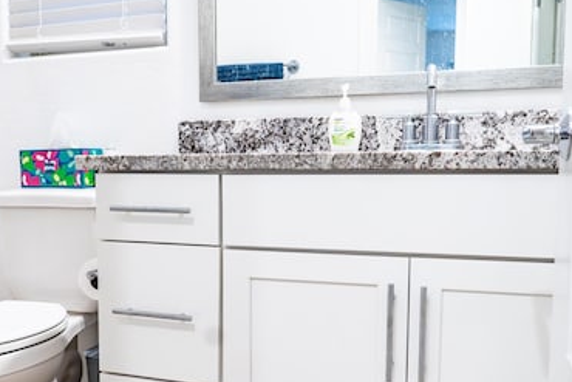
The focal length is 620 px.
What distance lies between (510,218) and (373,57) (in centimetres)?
74

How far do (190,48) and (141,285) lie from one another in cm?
86

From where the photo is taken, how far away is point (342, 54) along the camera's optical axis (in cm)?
181

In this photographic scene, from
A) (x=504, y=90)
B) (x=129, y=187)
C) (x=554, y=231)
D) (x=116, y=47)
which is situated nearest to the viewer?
(x=554, y=231)

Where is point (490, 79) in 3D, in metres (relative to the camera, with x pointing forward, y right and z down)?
(1.68, 0.52, -0.28)

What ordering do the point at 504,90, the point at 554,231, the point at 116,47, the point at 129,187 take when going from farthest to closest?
the point at 116,47 > the point at 504,90 > the point at 129,187 > the point at 554,231

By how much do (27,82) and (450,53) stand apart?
1.36 metres

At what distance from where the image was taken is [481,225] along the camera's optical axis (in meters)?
1.21

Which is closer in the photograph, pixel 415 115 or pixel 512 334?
pixel 512 334

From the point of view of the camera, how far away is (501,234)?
120 cm

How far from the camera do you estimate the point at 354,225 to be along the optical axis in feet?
4.16

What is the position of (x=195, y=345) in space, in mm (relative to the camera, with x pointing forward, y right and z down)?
(1346, -202, 346)

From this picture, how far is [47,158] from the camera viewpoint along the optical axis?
1928 mm

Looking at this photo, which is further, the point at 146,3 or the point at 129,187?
the point at 146,3

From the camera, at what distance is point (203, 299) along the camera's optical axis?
1.34 metres

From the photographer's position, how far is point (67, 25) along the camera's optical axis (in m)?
2.06

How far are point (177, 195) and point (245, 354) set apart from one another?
382mm

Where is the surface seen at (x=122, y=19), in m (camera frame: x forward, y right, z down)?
(2.00, -0.53, -0.56)

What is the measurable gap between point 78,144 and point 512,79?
1.31 meters

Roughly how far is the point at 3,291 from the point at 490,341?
1.68 meters

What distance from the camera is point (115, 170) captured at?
139 cm

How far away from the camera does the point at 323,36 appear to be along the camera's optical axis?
5.99 feet

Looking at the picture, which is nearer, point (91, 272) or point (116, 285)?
point (116, 285)
